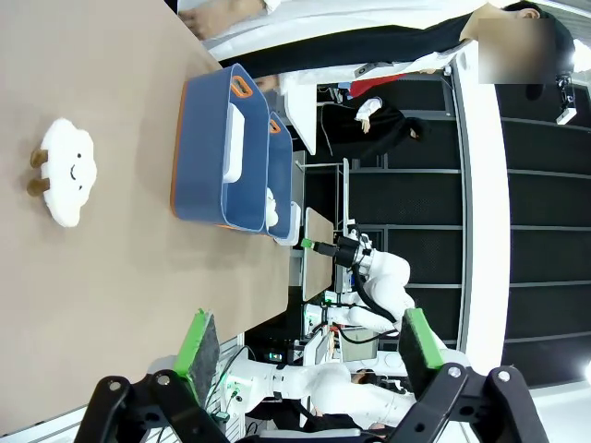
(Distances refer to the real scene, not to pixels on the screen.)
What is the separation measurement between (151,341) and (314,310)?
1717 millimetres

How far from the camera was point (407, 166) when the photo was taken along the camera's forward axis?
387.9 centimetres

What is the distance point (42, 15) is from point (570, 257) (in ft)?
16.03

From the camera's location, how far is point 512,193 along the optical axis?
138.08 inches

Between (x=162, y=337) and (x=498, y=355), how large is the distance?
4.29 meters

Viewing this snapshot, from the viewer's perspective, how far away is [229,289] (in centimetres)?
71.3

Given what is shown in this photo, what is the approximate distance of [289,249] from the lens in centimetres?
121.0

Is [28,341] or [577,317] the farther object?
[577,317]

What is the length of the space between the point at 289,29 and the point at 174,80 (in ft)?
1.12

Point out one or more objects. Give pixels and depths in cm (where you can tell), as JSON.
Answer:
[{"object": "clock", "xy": [235, 144]}, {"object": "basket", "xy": [199, 137], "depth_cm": 50.0}]

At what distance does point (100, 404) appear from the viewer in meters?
0.08

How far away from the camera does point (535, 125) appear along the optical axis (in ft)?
11.29

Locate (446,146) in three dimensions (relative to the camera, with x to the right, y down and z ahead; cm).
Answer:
(185.5, -98.5, 374.8)

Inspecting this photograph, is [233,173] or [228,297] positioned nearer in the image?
[233,173]

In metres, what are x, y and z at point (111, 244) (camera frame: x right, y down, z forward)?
(-0.228, 0.022, 0.373)

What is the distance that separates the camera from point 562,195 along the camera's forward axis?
3307 millimetres

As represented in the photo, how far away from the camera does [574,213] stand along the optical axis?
10.647 ft

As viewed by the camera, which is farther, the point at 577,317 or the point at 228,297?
the point at 577,317
